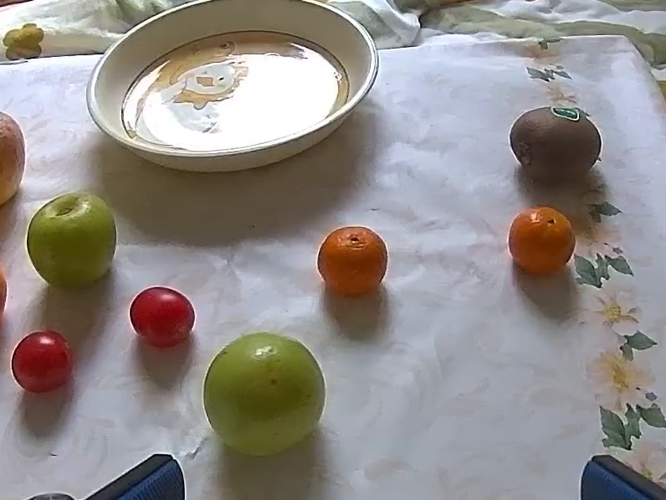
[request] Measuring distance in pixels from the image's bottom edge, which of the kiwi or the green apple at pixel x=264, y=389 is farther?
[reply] The kiwi.
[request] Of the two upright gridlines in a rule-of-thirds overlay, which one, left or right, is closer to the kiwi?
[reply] Right.
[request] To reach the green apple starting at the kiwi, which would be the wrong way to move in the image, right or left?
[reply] Right.
